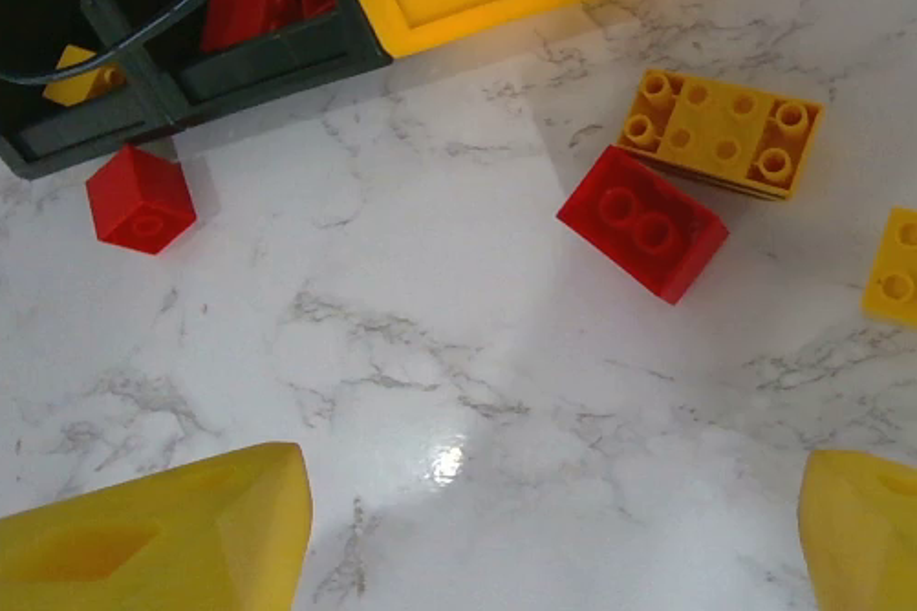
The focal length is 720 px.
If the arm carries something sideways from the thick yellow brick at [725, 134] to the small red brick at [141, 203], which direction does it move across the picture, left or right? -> left
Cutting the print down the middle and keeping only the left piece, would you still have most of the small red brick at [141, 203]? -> yes
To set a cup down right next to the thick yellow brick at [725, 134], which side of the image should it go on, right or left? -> right
